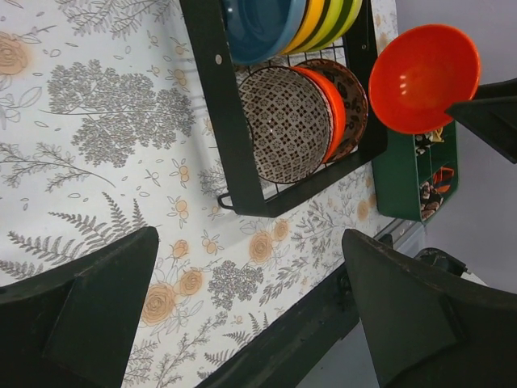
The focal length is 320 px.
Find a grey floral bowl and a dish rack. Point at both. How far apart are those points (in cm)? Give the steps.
Grey floral bowl: at (287, 112), depth: about 30.7 cm
Dish rack: at (250, 196), depth: about 30.6 cm
Offset in the image plane: about 8.8 cm
Depth offset = 30.7 - 30.6 = 0.1 cm
Total distance = sqrt(offset in the image plane^2 + depth offset^2) = sqrt(8.8^2 + 0.1^2) = 8.8 cm
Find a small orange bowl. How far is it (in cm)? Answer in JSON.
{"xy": [428, 70], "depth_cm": 34.8}
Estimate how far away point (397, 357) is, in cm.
9.5
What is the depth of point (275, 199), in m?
0.360
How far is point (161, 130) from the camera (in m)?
0.305
